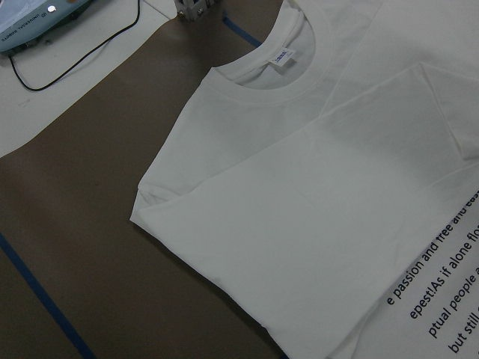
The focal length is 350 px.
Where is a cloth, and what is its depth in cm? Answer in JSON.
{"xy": [304, 229], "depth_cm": 37.0}
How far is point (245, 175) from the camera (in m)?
0.401
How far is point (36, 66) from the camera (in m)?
0.630
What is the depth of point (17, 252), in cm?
39.5
